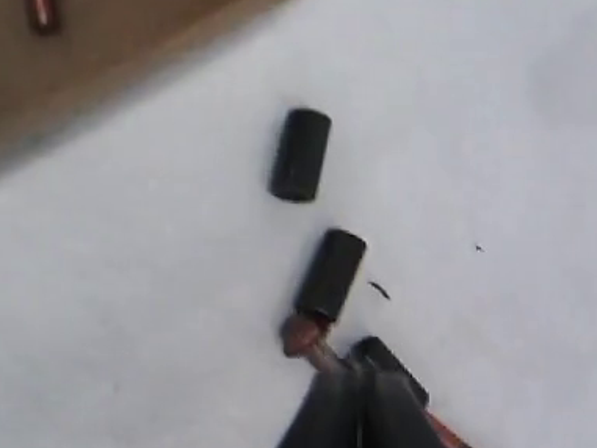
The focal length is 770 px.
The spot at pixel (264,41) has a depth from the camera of 28.0cm.
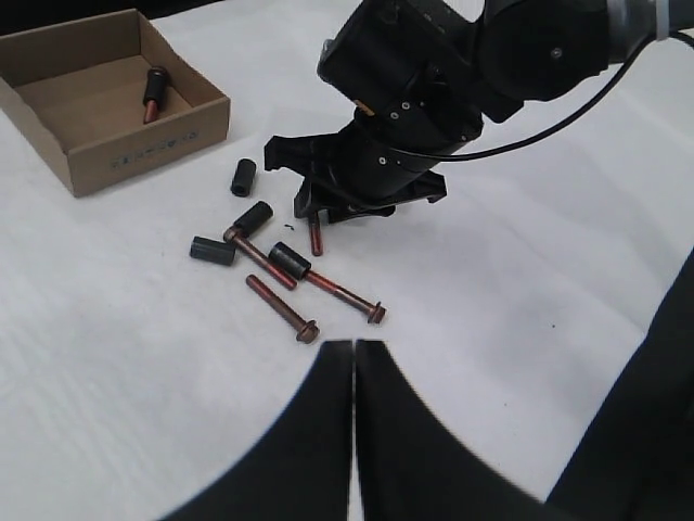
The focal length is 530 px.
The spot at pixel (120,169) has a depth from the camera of 44.6cm.
